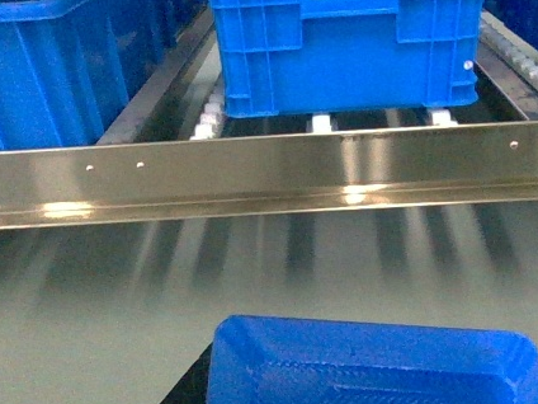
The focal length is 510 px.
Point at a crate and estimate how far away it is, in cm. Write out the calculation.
Location: (343, 19)
Opposite edges: (216, 23), (480, 7)
Size in the image = √((480 − 216)² + (23 − 7)²) = 264 px
True size ≈ 29.7 cm
Distance = focal length × true size ÷ size in the image = 510 × 29.7 ÷ 264 = 57.4 cm
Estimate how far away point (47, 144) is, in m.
0.577
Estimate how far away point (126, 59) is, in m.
0.691
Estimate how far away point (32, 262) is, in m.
0.984
